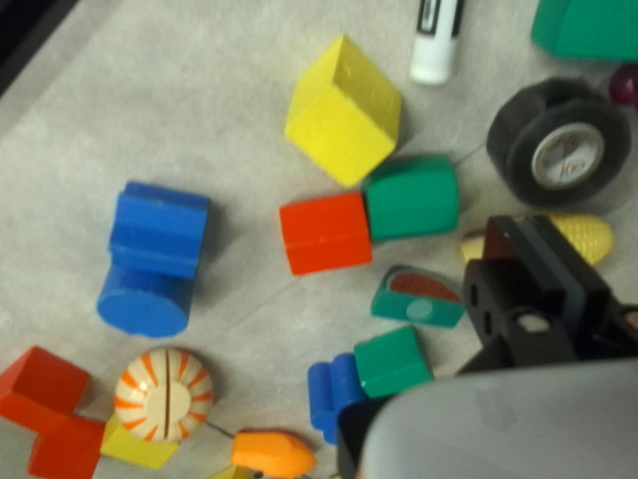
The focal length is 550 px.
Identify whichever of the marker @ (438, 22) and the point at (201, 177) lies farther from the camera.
the point at (201, 177)

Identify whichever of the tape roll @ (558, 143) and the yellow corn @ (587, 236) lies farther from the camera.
the yellow corn

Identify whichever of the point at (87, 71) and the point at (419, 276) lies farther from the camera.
the point at (419, 276)

